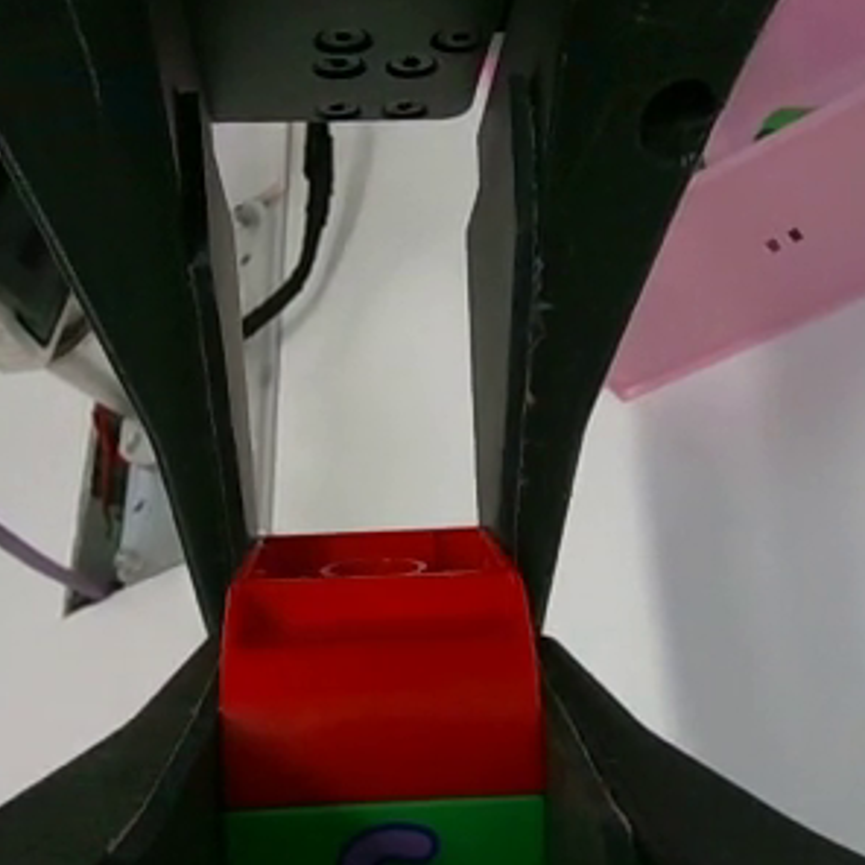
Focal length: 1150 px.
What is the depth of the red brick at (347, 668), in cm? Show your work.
Actual span: about 3.2 cm
Opposite edges: (222, 674), (537, 660)
Span in pixels = sqrt((537 - 222)^2 + (674 - 660)^2) = 315 px
Depth = focal length * actual span / span in pixels = 1150 * 3.2 / 315 = 11.7 cm
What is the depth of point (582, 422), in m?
0.138
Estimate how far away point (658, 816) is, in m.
0.087
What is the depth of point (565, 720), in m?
0.112
